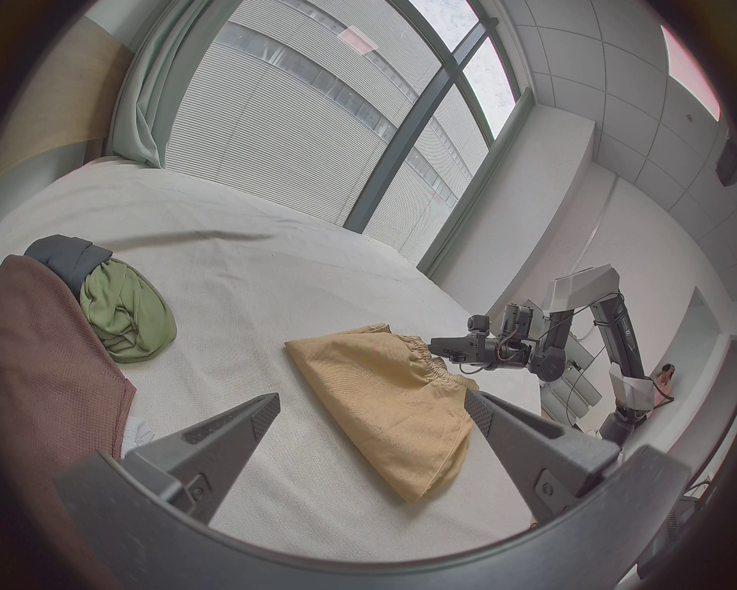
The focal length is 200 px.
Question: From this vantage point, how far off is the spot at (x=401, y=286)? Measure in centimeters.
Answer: 80.0

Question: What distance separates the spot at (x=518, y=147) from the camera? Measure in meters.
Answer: 1.492

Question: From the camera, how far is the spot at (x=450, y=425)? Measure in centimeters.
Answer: 21.8

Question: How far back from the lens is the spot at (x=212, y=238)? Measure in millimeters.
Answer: 353

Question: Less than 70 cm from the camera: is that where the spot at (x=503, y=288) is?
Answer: no

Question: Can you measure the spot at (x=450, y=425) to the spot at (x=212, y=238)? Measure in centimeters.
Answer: 54.7

